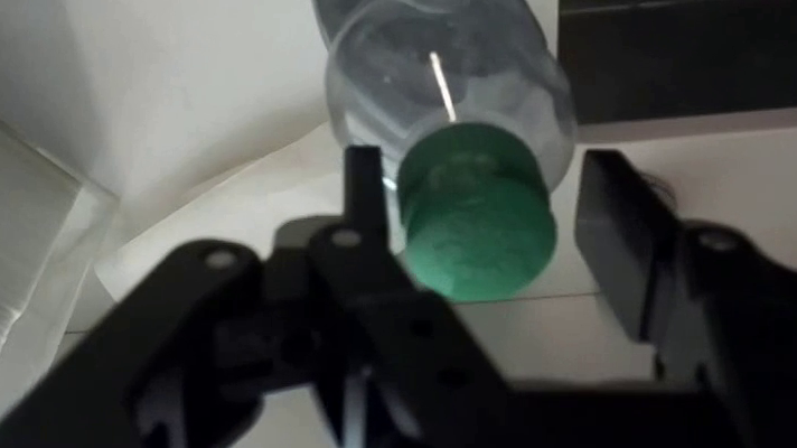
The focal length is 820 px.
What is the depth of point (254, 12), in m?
0.371
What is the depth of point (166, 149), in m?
0.407
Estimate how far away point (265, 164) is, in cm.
38.0
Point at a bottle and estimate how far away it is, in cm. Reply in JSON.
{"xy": [448, 91], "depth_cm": 17.5}
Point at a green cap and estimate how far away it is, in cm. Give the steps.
Position in the image: (474, 197)
Edges: (466, 123), (487, 299)
Size in pixels = sqrt((487 - 466)^2 + (299 - 123)^2) = 177 px
True size: about 3.4 cm
Distance from the camera = focal length * true size / size in pixels = 820 * 3.4 / 177 = 15.8 cm
